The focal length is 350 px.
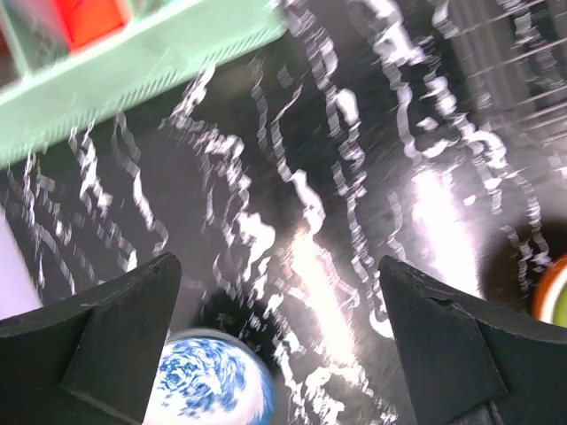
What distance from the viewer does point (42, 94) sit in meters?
0.23

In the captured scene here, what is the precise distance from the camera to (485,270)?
0.27 meters

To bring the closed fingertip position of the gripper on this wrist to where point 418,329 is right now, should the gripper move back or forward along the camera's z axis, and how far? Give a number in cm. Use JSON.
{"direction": "back", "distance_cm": 4.1}

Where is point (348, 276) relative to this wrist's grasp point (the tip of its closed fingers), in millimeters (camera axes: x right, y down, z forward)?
(55, 32, 141)

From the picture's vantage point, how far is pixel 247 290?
30.6cm

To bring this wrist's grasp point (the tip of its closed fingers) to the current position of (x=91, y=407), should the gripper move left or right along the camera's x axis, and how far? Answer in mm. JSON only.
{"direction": "left", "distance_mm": 44}

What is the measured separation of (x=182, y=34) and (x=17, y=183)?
9.34 inches

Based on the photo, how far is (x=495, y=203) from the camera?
0.27m

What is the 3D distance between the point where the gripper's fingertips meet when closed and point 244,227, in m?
0.15

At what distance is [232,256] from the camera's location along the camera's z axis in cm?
30.5

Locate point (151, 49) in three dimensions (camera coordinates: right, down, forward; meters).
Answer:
(-0.090, -0.112, 0.231)

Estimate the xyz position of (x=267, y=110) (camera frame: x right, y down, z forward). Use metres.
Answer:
(-0.014, -0.087, 0.285)

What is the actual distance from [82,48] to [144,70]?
41mm

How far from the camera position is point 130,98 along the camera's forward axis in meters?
0.29

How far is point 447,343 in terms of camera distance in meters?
0.09

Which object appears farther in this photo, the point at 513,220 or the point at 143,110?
the point at 143,110

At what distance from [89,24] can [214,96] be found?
0.325 ft

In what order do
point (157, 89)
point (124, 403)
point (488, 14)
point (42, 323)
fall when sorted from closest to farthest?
point (42, 323) < point (124, 403) < point (488, 14) < point (157, 89)

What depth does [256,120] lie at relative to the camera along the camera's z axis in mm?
288

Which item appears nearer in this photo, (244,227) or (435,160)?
(435,160)

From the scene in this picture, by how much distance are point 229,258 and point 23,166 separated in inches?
8.72

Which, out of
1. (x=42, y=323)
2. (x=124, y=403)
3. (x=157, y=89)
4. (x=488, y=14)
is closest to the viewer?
(x=42, y=323)

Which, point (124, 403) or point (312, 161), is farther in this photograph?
point (312, 161)

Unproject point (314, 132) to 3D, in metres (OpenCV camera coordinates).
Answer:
(0.024, -0.068, 0.281)

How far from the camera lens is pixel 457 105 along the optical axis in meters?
0.26

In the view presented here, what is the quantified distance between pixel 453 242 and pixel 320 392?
0.571 feet

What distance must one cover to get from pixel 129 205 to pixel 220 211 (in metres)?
0.09
